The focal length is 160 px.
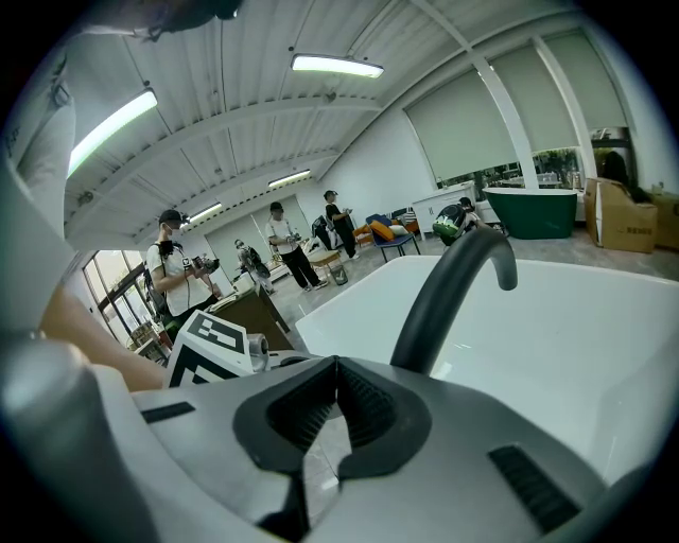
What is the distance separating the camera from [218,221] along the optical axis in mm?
3611

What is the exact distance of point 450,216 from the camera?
57.08 inches

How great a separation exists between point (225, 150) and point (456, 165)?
375.4cm

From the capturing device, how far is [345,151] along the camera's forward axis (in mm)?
3600

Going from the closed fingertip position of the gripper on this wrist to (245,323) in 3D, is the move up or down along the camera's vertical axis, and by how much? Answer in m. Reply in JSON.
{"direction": "down", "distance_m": 0.266}

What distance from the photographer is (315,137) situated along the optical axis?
2708 mm

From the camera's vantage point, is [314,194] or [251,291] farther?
[314,194]

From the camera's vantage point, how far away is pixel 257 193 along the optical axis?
3842 millimetres

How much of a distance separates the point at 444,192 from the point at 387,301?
7.205ft

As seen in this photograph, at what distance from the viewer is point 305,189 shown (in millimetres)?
4285

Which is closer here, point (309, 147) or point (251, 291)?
point (251, 291)

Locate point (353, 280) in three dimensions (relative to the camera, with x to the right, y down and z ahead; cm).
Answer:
(20.5, 6.6, 243.3)

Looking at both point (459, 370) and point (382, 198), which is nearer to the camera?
point (459, 370)

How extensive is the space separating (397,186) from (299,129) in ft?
7.37

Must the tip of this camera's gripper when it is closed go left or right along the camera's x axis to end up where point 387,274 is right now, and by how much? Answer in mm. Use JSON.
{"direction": "right", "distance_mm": 270}

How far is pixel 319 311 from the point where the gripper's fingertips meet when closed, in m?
0.65

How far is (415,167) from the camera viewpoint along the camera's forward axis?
254.9cm

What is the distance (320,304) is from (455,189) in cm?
254.0

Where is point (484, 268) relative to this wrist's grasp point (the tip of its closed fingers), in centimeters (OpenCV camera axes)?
(59.2, -8.3, 41.7)

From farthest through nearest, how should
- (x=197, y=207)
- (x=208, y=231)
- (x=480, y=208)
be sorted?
(x=208, y=231), (x=197, y=207), (x=480, y=208)

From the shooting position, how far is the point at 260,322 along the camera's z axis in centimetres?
101.8

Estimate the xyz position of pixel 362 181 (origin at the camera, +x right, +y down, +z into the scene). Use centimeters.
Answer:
(56.9, -245.5, 379.7)

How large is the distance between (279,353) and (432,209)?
287.7 centimetres

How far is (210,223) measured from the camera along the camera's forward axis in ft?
11.61

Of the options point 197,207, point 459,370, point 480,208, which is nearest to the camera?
point 459,370

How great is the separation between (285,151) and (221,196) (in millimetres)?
1818

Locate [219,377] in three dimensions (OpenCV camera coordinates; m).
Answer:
(-0.097, 0.080, 0.097)
